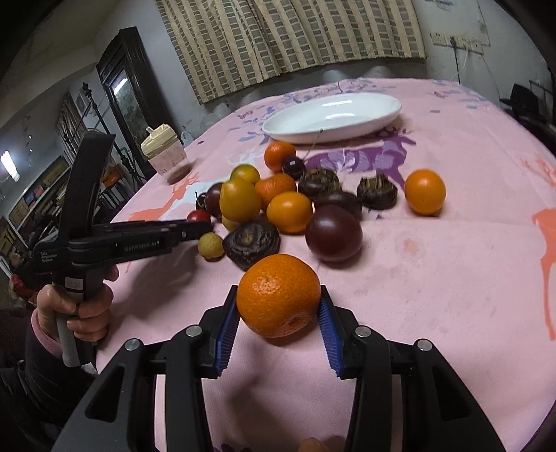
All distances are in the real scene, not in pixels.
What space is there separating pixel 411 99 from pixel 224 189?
1.639ft

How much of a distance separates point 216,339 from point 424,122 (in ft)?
1.317

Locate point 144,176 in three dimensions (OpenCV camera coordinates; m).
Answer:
(-1.356, -0.612, 1.777)

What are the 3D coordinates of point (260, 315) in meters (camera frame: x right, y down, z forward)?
(-0.008, 0.036, 0.094)

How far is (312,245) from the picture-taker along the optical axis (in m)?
0.140

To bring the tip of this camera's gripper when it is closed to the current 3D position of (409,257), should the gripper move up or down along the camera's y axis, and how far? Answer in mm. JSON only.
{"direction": "up", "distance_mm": 23}

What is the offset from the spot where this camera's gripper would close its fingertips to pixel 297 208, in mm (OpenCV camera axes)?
(13, -59, 37)

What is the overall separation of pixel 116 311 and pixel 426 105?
2.106 feet

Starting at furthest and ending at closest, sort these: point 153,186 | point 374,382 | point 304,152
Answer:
point 153,186 → point 304,152 → point 374,382

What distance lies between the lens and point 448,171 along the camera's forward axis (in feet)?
0.556

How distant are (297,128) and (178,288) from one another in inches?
13.54

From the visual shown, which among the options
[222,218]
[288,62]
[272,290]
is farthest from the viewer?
[288,62]

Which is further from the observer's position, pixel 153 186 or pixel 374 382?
pixel 153 186

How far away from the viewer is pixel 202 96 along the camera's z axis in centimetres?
116.2

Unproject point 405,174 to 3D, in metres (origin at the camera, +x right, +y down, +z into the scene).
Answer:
(0.133, -0.066, 0.190)

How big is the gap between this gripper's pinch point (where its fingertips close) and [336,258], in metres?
0.043

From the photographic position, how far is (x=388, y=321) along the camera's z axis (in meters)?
0.104

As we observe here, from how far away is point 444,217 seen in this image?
0.454 ft

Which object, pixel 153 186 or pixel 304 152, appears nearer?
pixel 304 152

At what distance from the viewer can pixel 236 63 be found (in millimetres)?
873

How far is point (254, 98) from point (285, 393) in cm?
145.4

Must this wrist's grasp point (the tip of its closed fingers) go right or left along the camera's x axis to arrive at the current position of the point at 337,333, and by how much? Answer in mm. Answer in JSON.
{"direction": "right", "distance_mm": 21}

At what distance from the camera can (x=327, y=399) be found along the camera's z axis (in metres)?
0.083

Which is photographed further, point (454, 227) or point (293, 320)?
point (454, 227)

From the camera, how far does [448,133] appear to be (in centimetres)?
21.6

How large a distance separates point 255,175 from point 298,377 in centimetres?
21.3

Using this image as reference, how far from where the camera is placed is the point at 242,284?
4.06 inches
